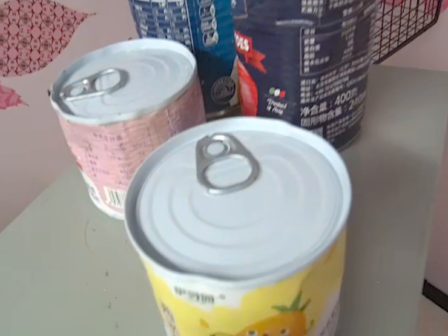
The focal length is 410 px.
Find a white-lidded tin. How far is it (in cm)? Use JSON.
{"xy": [125, 97], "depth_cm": 19.3}
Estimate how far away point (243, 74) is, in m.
0.223
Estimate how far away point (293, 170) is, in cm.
13.4
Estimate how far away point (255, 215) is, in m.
0.124
